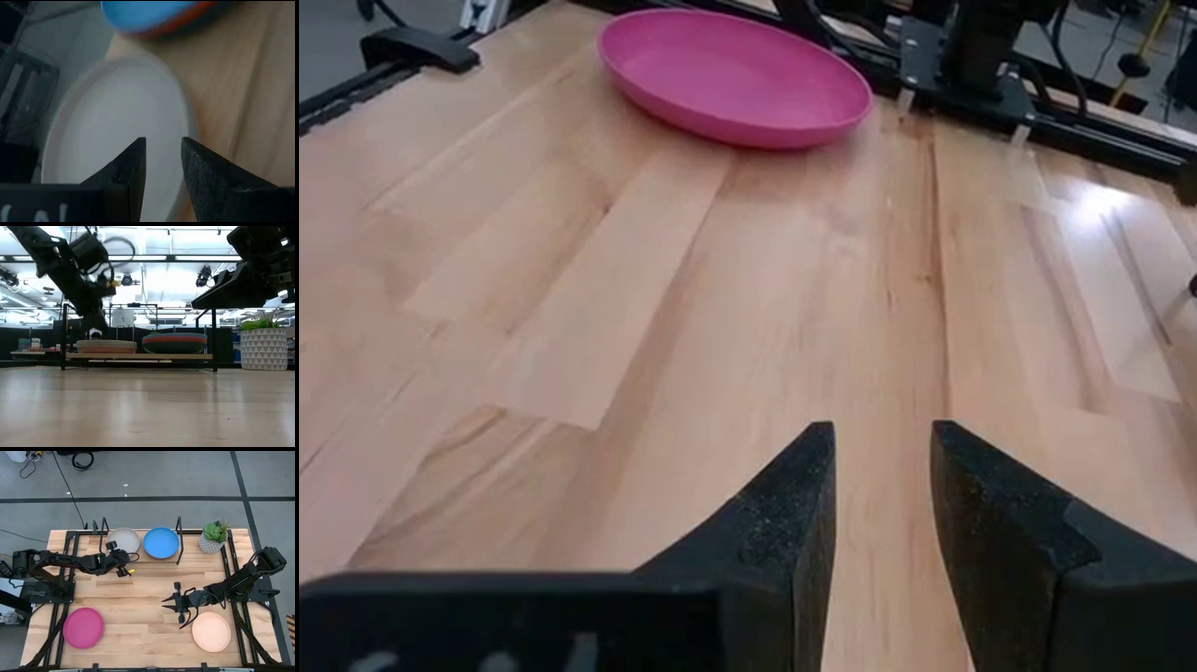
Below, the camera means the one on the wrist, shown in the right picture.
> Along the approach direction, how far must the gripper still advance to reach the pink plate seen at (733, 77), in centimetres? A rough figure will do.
41 cm ahead.
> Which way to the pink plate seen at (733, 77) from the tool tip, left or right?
Left.
